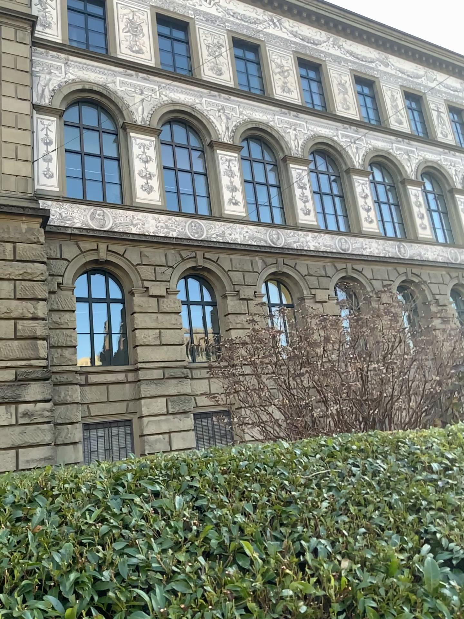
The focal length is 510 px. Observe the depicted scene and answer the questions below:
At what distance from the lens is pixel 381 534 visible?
1606 mm

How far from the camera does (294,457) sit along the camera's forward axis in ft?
7.13

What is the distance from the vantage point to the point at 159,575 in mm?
1308

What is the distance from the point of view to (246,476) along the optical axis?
6.32ft

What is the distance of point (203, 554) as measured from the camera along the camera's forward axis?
143 cm

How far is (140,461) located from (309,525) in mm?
759

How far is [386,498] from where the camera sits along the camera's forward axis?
6.02 ft

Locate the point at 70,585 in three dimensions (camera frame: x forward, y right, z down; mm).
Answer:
(1257, -394, 691)

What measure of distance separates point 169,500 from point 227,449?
0.62 meters

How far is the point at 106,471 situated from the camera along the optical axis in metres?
1.87

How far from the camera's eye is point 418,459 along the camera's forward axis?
219 cm

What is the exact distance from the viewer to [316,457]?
2.18 metres

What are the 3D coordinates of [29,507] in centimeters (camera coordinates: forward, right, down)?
(153, -60, 61)

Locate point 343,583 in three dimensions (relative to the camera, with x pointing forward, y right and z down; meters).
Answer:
(1.37, 0.30, 0.75)
